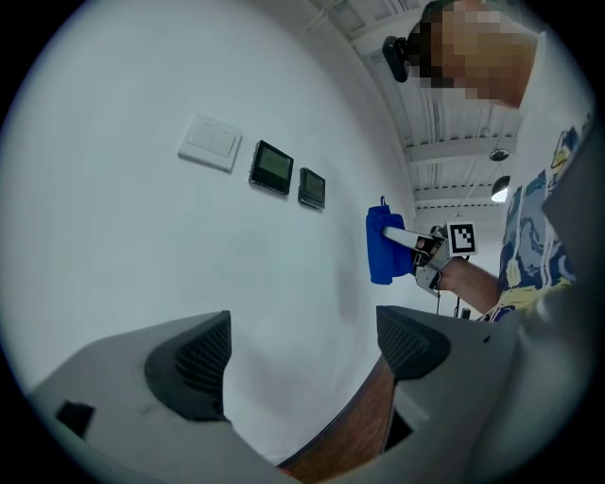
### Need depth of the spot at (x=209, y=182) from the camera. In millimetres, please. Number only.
184

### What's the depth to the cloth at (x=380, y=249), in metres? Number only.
0.276

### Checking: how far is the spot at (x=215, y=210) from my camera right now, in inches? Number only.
7.6

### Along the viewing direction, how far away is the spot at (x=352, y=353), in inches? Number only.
20.1

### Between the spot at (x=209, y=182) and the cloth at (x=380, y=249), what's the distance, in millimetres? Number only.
333

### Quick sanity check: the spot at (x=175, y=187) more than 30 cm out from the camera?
No.

